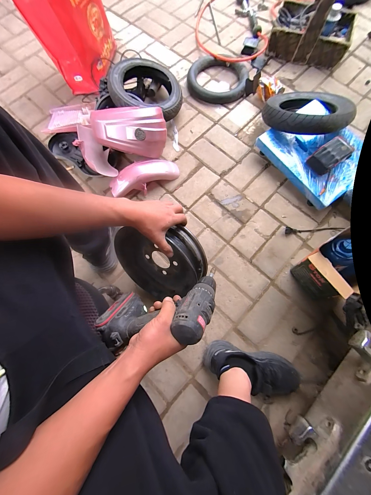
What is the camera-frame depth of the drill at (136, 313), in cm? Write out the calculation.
Opposite edges: (95, 326), (215, 293)
Actual span parallel to the image plane: about 23.8 cm
Span in the image = sqrt((215 - 95)^2 + (326 - 293)^2) = 124 px
Focal length: about 180 px
Distance = focal length * actual span / span in the image = 180 * 23.8 / 124 = 34.5 cm
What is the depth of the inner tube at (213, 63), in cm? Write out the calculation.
Opposite edges: (186, 77), (248, 77)
Actual span parallel to the image plane: about 28.9 cm
Span in the image = 248 - 186 = 62 px
Distance = focal length * actual span / span in the image = 180 * 28.9 / 62 = 83.9 cm
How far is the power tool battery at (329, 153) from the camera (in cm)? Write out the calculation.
Opposite edges: (311, 169), (348, 143)
Actual span parallel to the image plane: about 16.1 cm
Span in the image = sqrt((348 - 311)^2 + (169 - 143)^2) = 45 px
Distance = focal length * actual span / span in the image = 180 * 16.1 / 45 = 64.4 cm
